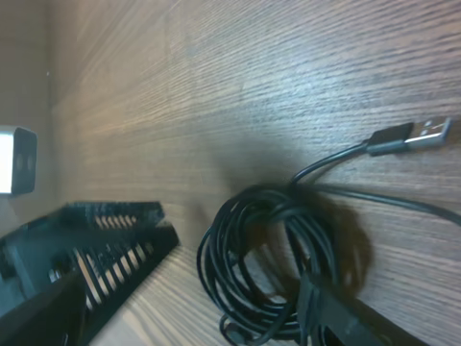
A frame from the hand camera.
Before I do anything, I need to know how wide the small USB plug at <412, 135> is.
Close to 0.012 m.
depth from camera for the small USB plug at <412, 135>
0.132 m.
